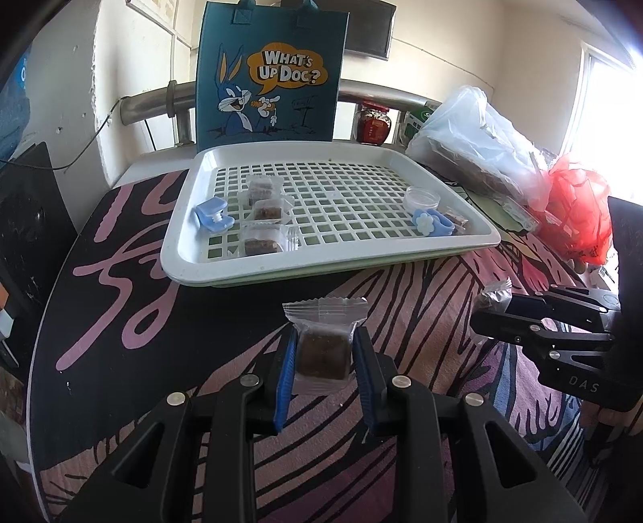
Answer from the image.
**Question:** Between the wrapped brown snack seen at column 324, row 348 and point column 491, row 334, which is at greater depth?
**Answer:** point column 491, row 334

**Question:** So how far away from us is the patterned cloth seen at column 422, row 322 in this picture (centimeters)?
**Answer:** 16.9 centimeters

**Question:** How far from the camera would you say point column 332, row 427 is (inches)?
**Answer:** 4.4 inches

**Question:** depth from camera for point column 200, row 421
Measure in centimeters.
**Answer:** 6.3 centimeters

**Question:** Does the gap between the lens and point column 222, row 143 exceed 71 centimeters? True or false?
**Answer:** false

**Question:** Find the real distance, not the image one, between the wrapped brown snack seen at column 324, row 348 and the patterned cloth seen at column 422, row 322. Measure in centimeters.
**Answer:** 9.4 centimeters

